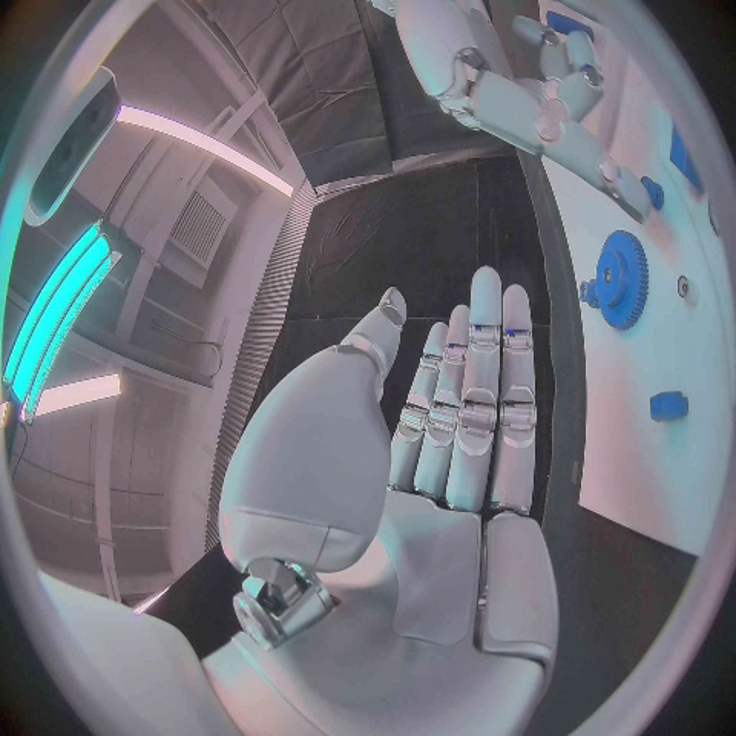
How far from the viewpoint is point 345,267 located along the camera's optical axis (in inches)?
37.64

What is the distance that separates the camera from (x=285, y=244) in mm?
1328

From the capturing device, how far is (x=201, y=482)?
109.3 centimetres

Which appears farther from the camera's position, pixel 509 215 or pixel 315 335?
pixel 315 335

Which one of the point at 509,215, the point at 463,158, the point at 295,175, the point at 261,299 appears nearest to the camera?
the point at 509,215

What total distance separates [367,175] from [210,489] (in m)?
1.899

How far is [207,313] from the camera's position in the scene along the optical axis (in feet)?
4.448

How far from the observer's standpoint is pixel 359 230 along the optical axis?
973 mm

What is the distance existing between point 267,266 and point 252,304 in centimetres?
26.5

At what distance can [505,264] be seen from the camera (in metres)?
0.582

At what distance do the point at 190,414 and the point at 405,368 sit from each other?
1.535 metres

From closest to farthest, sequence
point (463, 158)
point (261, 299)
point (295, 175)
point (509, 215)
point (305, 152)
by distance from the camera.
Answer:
point (509, 215) → point (463, 158) → point (305, 152) → point (261, 299) → point (295, 175)

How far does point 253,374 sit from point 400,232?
3.340 ft

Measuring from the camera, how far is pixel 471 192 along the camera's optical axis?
706 millimetres

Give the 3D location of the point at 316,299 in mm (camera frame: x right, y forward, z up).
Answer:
(-274, 1005, 282)

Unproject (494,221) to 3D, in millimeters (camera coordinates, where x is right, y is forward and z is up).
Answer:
(460, 628, 444)

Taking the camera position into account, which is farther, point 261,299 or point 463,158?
point 261,299

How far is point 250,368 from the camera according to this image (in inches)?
45.89

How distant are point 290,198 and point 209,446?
176.7 centimetres

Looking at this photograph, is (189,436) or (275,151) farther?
(275,151)

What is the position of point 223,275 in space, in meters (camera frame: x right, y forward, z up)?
(-1.259, 1.449, 0.645)

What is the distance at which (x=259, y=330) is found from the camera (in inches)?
48.00

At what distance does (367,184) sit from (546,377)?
118.2cm
